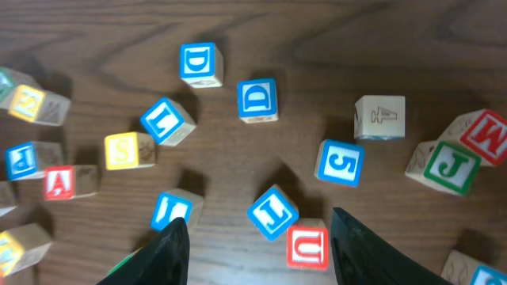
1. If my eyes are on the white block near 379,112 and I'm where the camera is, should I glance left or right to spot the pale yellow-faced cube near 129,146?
left
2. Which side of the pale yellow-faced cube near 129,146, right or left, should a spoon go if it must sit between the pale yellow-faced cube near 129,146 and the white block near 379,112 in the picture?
right
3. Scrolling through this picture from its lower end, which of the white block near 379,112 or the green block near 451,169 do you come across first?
the green block
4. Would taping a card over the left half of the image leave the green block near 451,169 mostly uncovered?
yes
